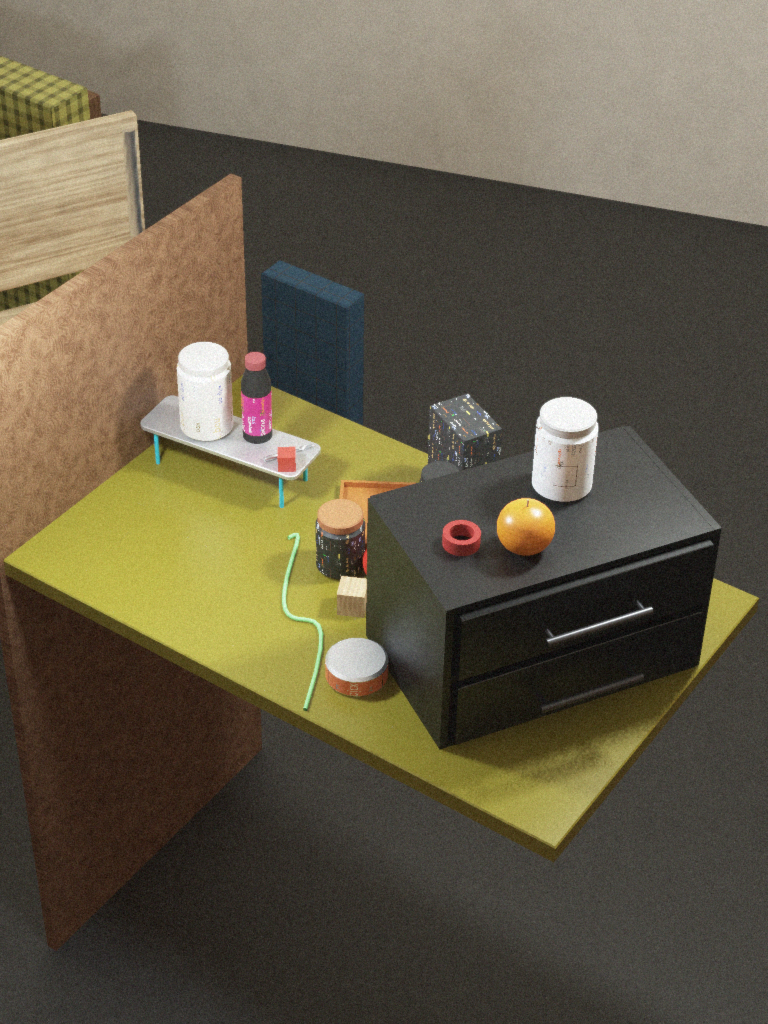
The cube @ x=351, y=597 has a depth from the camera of 2.70 meters.
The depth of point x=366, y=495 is 2.93 meters.
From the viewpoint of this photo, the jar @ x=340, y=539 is 2.73 meters away.
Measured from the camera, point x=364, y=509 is 2.90 meters away.
